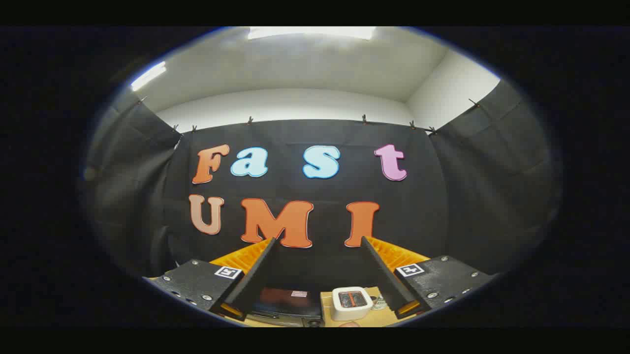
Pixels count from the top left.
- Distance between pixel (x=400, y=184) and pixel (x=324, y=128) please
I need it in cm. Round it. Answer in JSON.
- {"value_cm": 48}
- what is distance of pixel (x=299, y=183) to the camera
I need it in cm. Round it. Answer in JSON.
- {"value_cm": 67}
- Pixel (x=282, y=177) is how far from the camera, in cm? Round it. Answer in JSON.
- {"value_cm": 69}
